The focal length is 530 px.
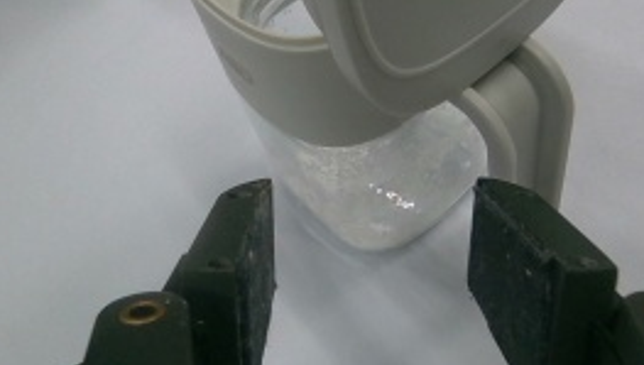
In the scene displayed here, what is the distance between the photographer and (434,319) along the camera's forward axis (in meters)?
0.177

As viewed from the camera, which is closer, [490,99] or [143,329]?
[143,329]

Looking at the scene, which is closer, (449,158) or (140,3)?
(449,158)

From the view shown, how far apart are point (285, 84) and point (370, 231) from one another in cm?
8.8

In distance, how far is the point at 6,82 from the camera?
0.306 meters

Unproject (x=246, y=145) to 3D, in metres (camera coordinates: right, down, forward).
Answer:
(-0.034, -0.016, 0.240)

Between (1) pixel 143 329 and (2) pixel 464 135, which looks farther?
(2) pixel 464 135

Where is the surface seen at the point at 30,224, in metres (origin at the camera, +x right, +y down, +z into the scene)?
(-0.132, 0.019, 0.242)

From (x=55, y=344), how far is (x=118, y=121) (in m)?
0.112

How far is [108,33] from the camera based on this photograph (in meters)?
0.310

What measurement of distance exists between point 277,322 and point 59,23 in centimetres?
24.6

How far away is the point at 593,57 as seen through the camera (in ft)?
0.734

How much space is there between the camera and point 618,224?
0.595ft

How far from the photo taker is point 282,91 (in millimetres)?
129

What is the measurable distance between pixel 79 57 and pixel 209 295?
27.3cm

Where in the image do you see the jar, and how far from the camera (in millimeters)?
(378, 165), 214 millimeters

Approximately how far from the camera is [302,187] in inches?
8.30

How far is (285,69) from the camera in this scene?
0.399ft
